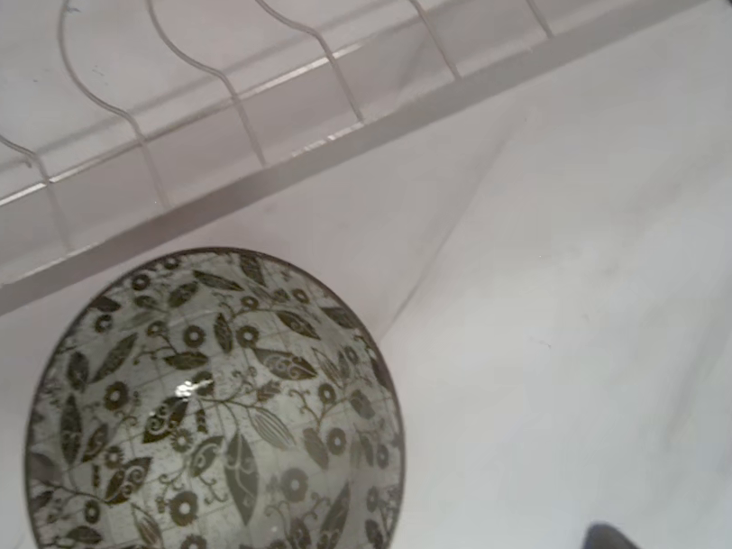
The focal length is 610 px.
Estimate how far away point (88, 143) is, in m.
0.273
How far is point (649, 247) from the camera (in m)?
0.246
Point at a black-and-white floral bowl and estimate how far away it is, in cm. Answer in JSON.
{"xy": [214, 462], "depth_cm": 23.6}
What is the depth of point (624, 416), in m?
0.233
